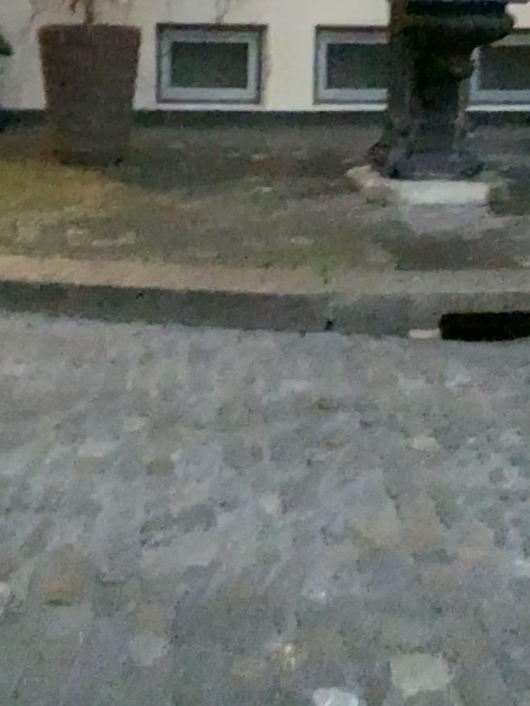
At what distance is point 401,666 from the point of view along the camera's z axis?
242 cm

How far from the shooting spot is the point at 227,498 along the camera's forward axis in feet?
10.3

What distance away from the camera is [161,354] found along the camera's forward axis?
4.28 metres

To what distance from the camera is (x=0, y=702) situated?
2250mm

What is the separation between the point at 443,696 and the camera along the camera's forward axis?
2.33m

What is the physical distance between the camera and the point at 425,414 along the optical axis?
3.81m

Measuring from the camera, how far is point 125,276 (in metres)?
4.94

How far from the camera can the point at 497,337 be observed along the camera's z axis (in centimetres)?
474

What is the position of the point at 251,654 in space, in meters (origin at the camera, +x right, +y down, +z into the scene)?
(-0.02, 0.55, 2.44)

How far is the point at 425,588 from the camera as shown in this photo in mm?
2711
